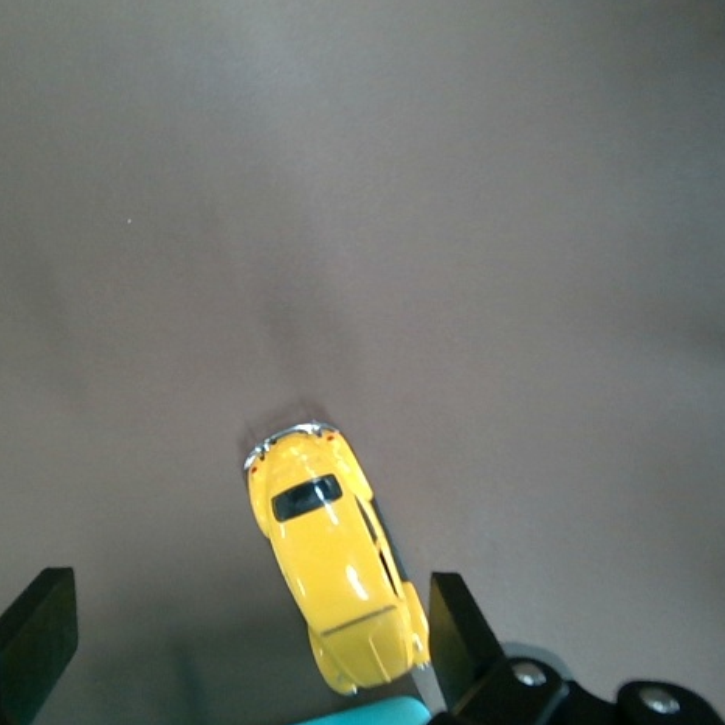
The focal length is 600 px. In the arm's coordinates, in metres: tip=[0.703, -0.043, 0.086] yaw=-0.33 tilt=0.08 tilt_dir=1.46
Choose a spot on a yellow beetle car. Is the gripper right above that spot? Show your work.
Yellow beetle car: at (316, 512)
Spot straight below the gripper: (271, 517)
Offset right in the image ~ 0.017 m
Offset up in the image ~ 0.003 m
Image right, in the arm's axes = (cos(yaw), sin(yaw)) = (cos(-0.33), sin(-0.33)) = (0.946, -0.324)
Image up, in the arm's axes = (-sin(yaw), cos(yaw)) = (0.324, 0.946)
Move = offset right * image right + offset up * image up = 0.017 * (0.946, -0.324) + 0.003 * (0.324, 0.946) = (0.017, -0.003) m
Goal = tip + move = (0.703, -0.043) + (0.017, -0.003) = (0.720, -0.046) m
Length of the move = sqrt(0.017**2 + (-0.003)**2) = 0.017 m
Lined up (within 0.02 m)? 0.017 < 0.02, so yes
